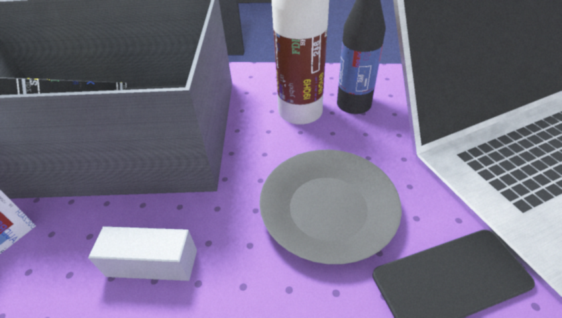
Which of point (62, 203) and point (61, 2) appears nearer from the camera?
point (62, 203)

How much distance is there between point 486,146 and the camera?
0.510m

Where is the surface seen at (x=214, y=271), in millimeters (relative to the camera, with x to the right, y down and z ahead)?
(-77, 131, 407)

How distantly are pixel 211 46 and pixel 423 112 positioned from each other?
30.9cm

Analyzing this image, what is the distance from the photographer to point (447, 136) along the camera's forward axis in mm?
517

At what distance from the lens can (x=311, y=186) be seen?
483 mm

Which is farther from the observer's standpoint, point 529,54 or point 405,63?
point 529,54

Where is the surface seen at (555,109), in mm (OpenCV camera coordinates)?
(435, -78, 560)

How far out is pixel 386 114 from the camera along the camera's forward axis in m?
0.587

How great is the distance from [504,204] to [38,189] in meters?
0.612

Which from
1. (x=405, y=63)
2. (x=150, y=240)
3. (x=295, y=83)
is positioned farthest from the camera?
(x=295, y=83)

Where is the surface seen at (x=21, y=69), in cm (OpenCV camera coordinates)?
(-46.8, -16.1, 63.6)

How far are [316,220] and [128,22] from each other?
17.30 inches

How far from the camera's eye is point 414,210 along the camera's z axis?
1.490ft

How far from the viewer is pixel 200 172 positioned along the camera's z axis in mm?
459

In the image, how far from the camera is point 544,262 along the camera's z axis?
0.386 metres

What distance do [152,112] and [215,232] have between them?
0.543ft

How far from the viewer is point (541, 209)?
17.06 inches

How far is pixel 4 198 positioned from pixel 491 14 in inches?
26.45

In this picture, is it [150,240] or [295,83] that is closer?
[150,240]

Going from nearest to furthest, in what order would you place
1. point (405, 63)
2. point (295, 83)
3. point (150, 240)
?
point (150, 240)
point (405, 63)
point (295, 83)

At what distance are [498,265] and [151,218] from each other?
41.8 centimetres

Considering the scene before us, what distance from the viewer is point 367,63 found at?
52.0 cm
